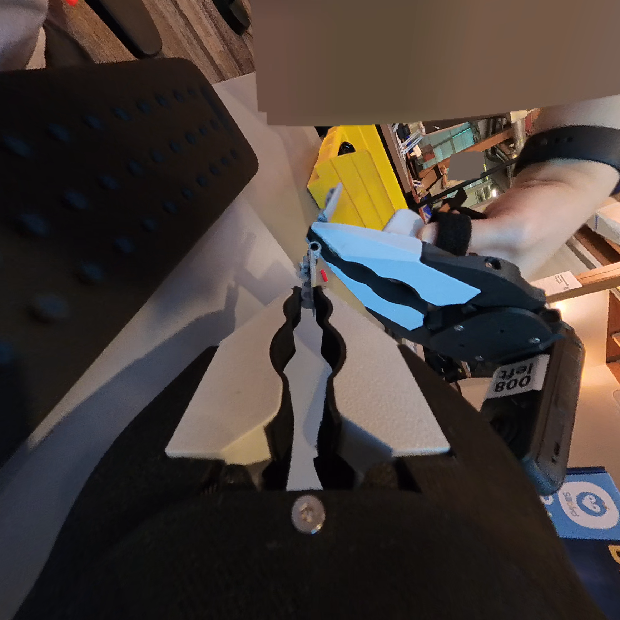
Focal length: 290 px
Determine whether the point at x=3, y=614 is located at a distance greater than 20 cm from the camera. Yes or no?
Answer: no
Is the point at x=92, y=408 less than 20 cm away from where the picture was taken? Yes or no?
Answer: yes
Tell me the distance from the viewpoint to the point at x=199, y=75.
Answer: 23.6 cm
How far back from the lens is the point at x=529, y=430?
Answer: 14.6 cm
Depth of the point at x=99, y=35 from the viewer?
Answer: 109.1 cm
